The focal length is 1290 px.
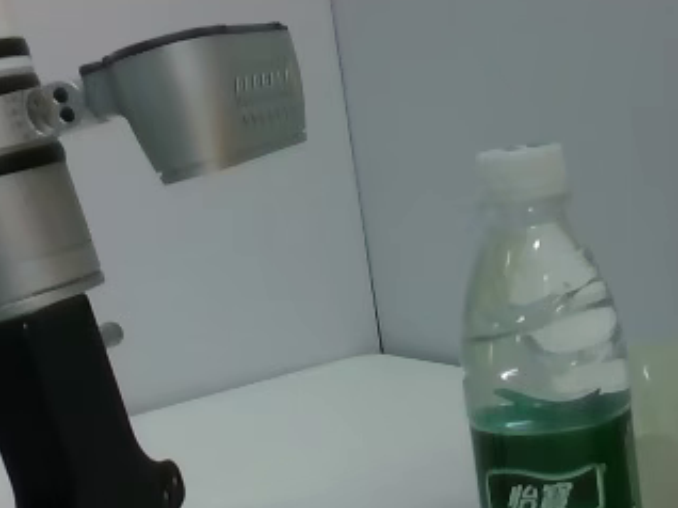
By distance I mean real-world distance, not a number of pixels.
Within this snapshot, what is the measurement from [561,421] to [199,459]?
0.39 meters

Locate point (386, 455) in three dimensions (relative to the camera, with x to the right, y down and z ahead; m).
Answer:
(0.027, 0.116, 0.738)

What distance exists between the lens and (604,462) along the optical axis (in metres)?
0.44

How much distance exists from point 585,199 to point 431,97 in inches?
6.46

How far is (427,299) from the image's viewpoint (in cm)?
96.9

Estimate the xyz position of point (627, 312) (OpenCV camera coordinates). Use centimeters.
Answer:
(17.6, 3.6, 78.1)

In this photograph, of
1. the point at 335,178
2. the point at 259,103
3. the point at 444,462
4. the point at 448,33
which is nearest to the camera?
the point at 259,103

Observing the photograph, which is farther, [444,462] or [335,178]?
[335,178]

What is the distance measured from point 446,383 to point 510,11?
25.4 centimetres

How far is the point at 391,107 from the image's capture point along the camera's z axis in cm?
95.9

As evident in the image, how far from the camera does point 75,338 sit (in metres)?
0.42

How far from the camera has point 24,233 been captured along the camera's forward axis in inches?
16.09

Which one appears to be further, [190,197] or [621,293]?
[190,197]

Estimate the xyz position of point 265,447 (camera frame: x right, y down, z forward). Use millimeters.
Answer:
(-46, 119, 794)

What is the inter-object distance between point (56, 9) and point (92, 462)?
53.9 centimetres

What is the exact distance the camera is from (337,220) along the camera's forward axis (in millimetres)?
1013

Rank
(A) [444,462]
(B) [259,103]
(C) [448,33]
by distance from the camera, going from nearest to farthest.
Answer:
(B) [259,103]
(A) [444,462]
(C) [448,33]

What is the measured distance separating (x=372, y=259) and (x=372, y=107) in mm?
123

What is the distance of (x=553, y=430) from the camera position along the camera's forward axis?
43.5 centimetres

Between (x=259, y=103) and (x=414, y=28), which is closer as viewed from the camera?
(x=259, y=103)

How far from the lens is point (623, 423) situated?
0.44 metres

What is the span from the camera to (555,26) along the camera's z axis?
78.9 cm

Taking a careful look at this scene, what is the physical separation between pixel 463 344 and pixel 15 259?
15.9cm
